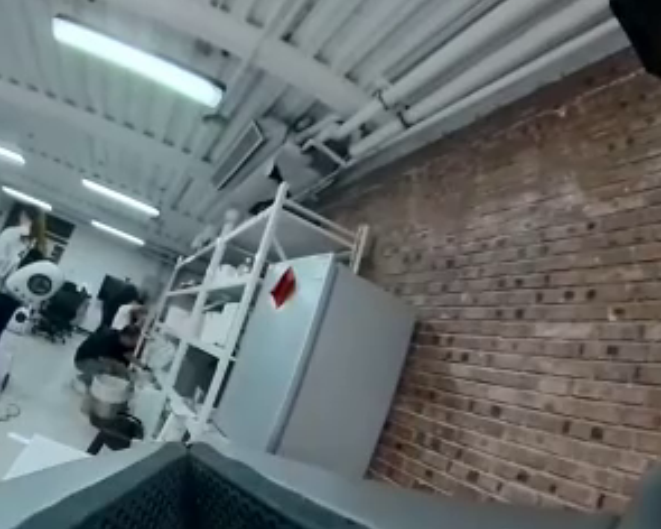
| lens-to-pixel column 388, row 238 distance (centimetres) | 214 |
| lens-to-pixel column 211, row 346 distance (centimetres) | 182 |
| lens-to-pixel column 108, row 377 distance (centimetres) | 228 |
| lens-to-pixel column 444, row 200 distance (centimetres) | 190 |
